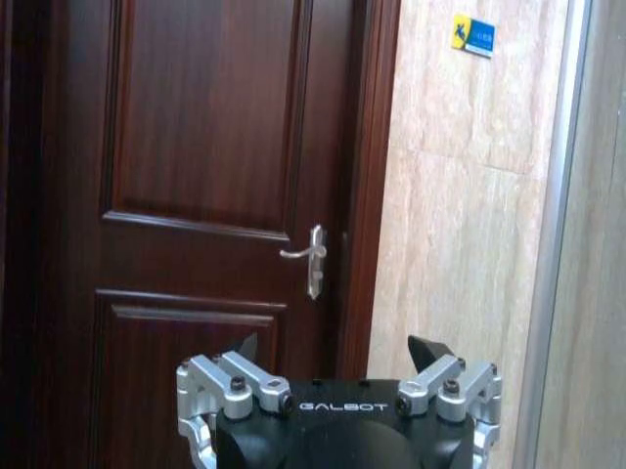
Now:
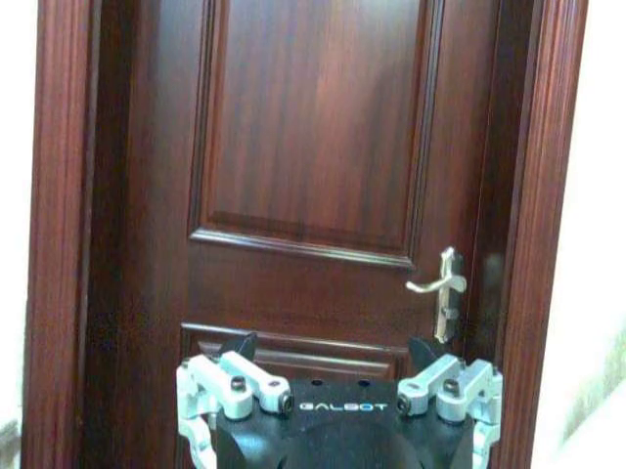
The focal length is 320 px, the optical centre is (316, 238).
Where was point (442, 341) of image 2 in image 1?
[312, 296]
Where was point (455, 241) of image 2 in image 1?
[320, 220]
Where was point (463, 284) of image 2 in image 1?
[323, 252]
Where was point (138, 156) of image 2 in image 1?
[51, 149]
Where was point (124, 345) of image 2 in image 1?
[41, 310]
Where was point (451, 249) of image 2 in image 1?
[318, 226]
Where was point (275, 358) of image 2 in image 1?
[179, 314]
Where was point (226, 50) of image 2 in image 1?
[131, 64]
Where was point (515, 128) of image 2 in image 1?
[356, 138]
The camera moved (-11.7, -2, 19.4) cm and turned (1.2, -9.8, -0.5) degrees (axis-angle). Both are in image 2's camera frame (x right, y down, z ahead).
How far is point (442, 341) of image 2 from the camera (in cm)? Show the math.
Match in image 1: (312, 296)
Lens distortion: small, but non-square pixels can throw off triangulation
Estimated depth ≈ 62.2 cm
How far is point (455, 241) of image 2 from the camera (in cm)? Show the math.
Match in image 1: (320, 220)
Lens distortion: small
Without the rotation = (320, 220) rotated by (-1.2, 9.8, 0.5) degrees = (376, 227)
Parallax in x = 376 - 455 = -79 px
Pixels from centre = 376 - 316 = 60 px
Depth = (focal length * move right - pixels from centre * move ahead) / parallax = (320 * (-11.7) - 60 * 19.4) / (-79) = (-3744 - 1164) / (-79) = -4908 / (-79) = 62.1 cm
